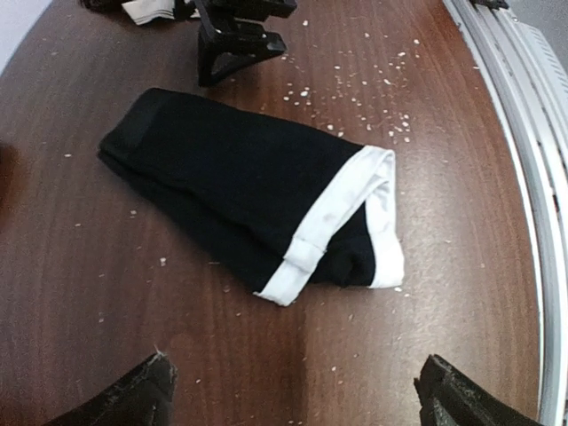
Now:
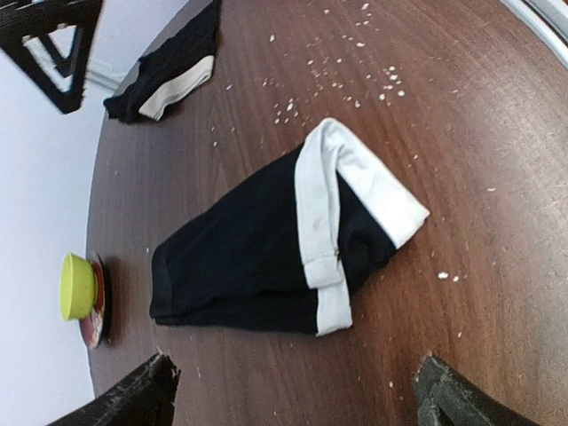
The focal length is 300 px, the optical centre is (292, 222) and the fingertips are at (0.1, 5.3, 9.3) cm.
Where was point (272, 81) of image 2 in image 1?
[292, 60]
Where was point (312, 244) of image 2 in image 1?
[313, 229]
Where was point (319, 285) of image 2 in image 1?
[290, 260]
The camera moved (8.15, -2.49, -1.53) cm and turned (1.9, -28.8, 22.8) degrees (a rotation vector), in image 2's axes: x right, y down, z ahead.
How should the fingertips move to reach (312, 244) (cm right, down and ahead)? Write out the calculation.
Match in image 1: (313, 229)
Lens distortion: small
With the camera's turn undone = (313, 229) rotated by (-1.9, 28.8, -22.8) degrees = (484, 197)
Disparity in x = 484 - 312 = 172 px
Pixels from centre = 484 - 292 = 192 px
Depth = (focal length × move right - pixels from centre × move ahead) / disparity = (300 × 8.15 - 192 × (-1.53)) / 172 = (2445 - (-293.76)) / 172 = 2738.76 / 172 = 15.9 cm
Right of the camera = (x - centre x) × depth / focal length = (312 - 292) × 15.9 / 300 = 1.1 cm
Down from the camera = (y - centre y) × depth / focal length = (244 - 222) × 15.9 / 300 = 1.2 cm
Offset = (right, down, depth) - fingertips = (1.1, 1.2, 15.9) - (0.1, 5.3, 9.3) = (1.0, -4.1, 6.6) cm
Between the fingers? no
